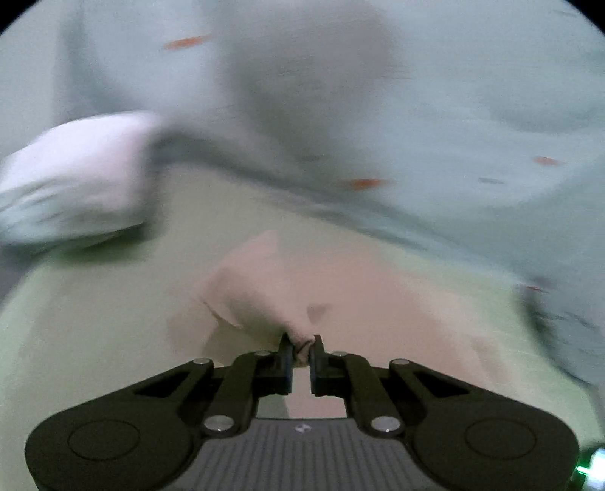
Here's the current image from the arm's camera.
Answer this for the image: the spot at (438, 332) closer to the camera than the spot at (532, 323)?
Yes.
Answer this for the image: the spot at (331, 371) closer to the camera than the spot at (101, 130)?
Yes.
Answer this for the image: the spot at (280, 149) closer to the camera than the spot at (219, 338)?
No.
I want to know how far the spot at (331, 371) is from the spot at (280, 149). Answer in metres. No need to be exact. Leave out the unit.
0.51
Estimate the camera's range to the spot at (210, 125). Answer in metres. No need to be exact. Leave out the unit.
0.49
